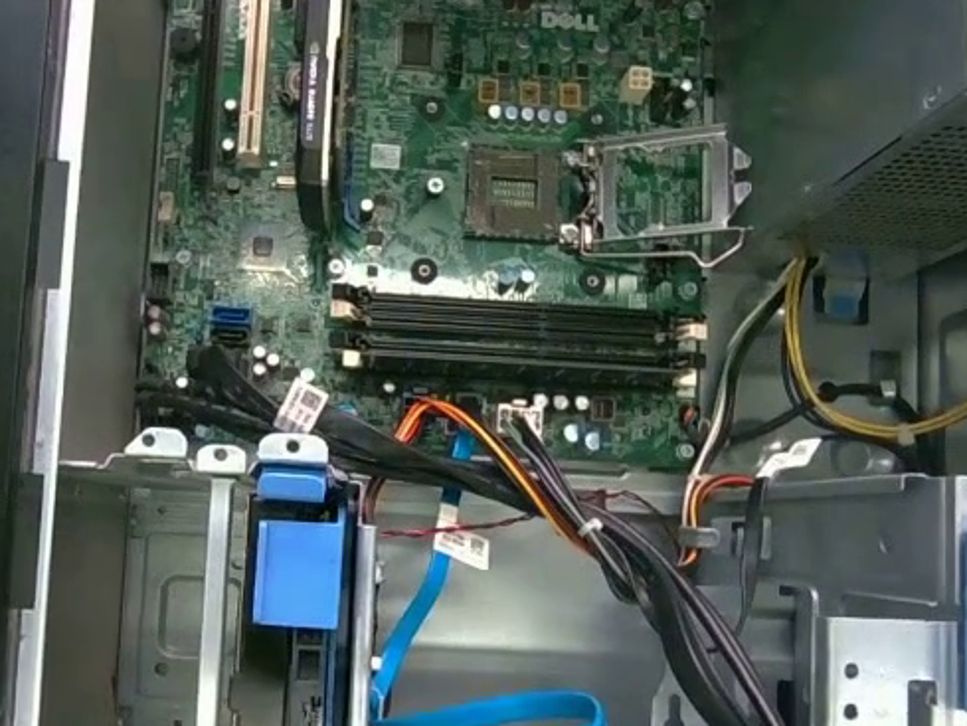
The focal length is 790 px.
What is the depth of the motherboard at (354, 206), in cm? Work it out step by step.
True span ≈ 23.4 cm
Edge pixels: (156, 195), (701, 227)
Apparent span = √((701 − 156)² + (227 − 195)²) = 546 px
Depth = focal length × true span / apparent span = 790 × 23.4 / 546 = 33.9 cm
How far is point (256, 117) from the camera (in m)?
0.332
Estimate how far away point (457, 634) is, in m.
0.353
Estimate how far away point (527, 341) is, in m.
0.338
